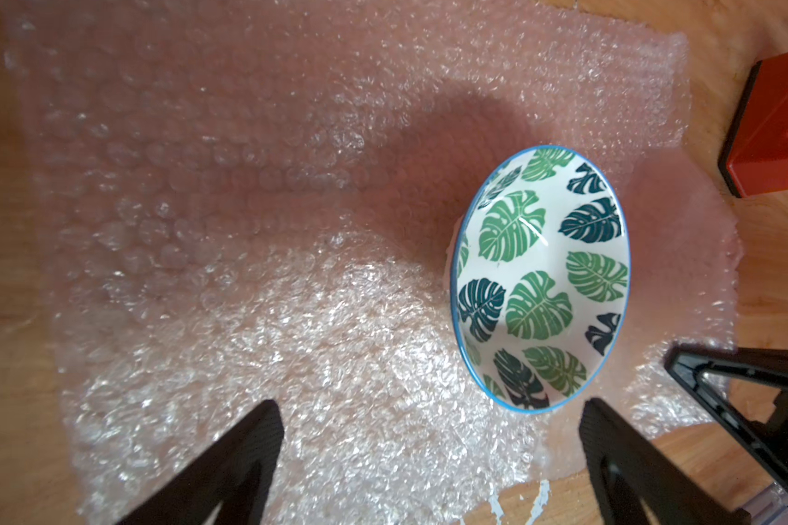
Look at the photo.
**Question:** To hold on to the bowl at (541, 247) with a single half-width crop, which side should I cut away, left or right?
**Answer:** left

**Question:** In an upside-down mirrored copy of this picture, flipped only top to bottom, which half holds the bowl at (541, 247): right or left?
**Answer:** right

